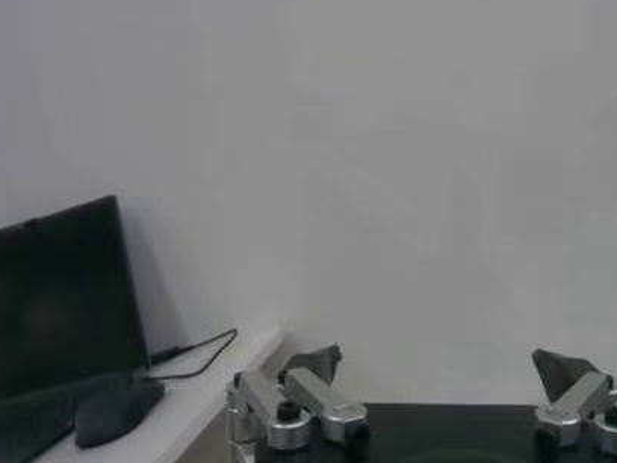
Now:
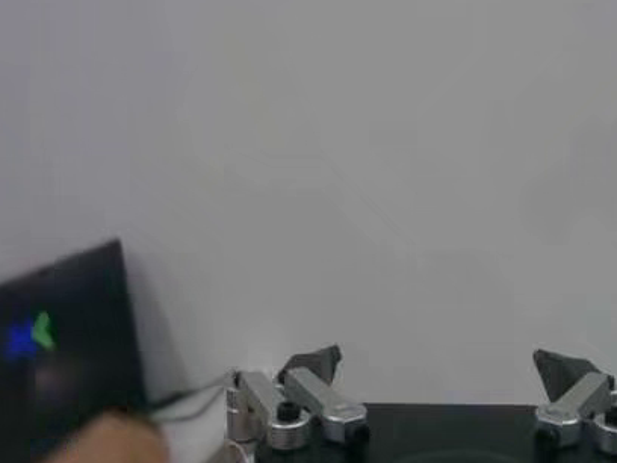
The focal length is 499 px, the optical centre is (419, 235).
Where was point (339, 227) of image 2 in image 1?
[339, 195]
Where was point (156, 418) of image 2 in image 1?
[155, 375]
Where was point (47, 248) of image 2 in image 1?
[38, 200]
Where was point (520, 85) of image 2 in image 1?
[529, 64]
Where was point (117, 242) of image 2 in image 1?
[112, 199]
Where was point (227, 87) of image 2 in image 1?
[229, 44]
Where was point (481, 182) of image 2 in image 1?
[483, 159]
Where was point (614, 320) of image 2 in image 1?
[602, 298]
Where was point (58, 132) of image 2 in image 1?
[48, 80]
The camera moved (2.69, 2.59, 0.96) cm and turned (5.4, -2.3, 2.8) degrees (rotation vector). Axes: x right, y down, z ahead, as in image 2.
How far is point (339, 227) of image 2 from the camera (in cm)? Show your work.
In image 1: (339, 195)
Lens distortion: small
Without the rotation = (339, 195) rotated by (-5.4, 2.3, -2.8) degrees = (359, 246)
Parallax in x = 359 - 339 = 20 px
Pixels from centre = 359 - 419 = -60 px
Depth = (focal length · move right - pixels from centre · move ahead) / parallax = (499 · 2.69 - (-60) · 0.96) / 20 = (1342.31 - (-57.6)) / 20 = 1399.91 / 20 = 70.0 cm
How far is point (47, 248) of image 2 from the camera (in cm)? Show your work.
In image 1: (38, 200)
Lens distortion: small
Without the rotation = (38, 200) rotated by (-5.4, 2.3, -2.8) degrees = (69, 265)
Parallax in x = 69 - 47 = 22 px
Pixels from centre = 69 - 419 = -350 px
Depth = (focal length · move right - pixels from centre · move ahead) / parallax = (499 · 2.69 - (-350) · 0.96) / 22 = (1342.31 - (-336)) / 22 = 1678.31 / 22 = 76.3 cm
